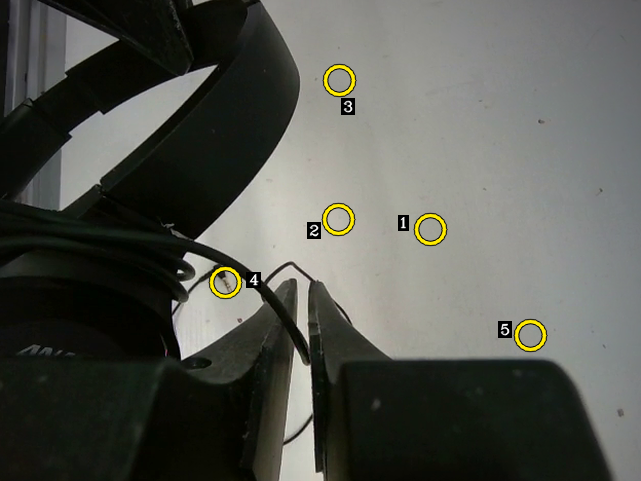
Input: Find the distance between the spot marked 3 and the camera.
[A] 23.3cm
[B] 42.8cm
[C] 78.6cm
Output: B
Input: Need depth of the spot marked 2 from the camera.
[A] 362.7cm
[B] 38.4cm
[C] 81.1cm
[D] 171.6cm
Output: B
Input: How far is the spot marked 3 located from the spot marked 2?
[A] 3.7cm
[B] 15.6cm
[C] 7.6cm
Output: B
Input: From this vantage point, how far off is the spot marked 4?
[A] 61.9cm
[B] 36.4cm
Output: B
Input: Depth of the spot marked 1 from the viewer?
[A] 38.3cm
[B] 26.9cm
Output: A
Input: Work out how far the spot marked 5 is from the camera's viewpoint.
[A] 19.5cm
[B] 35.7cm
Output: B
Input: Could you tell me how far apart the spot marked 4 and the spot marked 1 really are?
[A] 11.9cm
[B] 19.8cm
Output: B
